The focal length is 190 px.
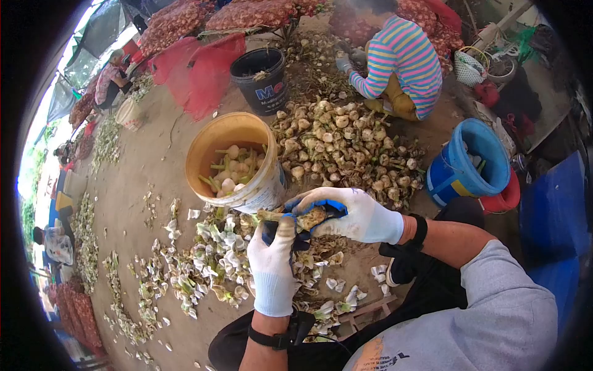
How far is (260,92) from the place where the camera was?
850 millimetres

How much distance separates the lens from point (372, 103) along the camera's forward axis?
102.8 cm

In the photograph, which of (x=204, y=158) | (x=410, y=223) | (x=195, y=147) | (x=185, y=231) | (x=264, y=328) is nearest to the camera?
(x=264, y=328)

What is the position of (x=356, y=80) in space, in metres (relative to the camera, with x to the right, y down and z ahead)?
(0.236, -0.566, 0.847)

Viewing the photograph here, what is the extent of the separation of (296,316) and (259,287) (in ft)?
0.316

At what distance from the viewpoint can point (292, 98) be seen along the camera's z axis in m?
1.051

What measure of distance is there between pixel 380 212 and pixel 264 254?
0.179m

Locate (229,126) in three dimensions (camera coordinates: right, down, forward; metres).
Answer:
(-0.310, -0.244, 0.658)

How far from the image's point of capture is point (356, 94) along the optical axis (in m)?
1.068

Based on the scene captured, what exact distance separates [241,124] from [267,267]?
0.566 metres

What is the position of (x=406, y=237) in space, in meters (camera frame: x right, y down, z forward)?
(0.150, 0.073, 0.266)

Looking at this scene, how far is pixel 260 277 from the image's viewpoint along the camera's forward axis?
241 millimetres

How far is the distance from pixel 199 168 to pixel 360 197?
2.014 ft

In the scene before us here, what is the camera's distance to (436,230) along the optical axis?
260 mm

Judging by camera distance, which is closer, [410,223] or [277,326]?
[277,326]

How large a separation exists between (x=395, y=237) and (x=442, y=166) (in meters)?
0.693

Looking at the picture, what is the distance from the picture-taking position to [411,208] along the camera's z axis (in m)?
0.803

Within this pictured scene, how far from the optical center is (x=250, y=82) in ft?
2.506

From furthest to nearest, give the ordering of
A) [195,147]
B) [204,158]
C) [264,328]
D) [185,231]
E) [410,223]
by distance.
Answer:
[185,231], [204,158], [195,147], [410,223], [264,328]

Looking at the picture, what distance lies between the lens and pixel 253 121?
2.037 feet

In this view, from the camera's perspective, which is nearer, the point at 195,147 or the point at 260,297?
the point at 260,297

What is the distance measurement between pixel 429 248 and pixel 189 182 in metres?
0.670
